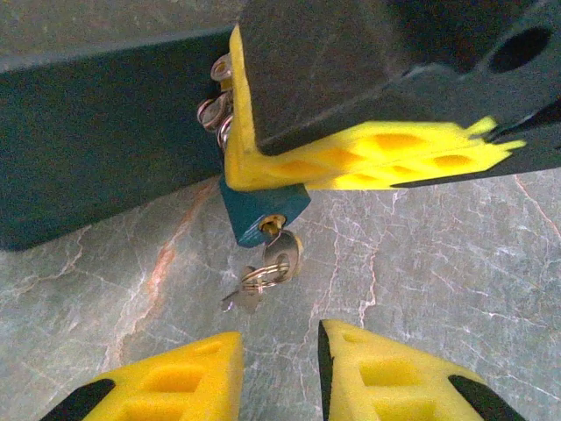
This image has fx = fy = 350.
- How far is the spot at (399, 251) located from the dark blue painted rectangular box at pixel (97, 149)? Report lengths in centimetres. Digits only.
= 13.4
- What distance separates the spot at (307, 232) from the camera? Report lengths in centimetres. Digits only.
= 15.6
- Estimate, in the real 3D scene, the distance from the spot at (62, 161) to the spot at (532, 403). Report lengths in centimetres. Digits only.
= 19.7
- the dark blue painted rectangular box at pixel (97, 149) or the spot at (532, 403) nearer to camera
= dark blue painted rectangular box at pixel (97, 149)
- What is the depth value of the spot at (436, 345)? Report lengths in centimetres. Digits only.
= 14.6
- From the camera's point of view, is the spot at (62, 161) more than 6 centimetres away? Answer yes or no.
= yes
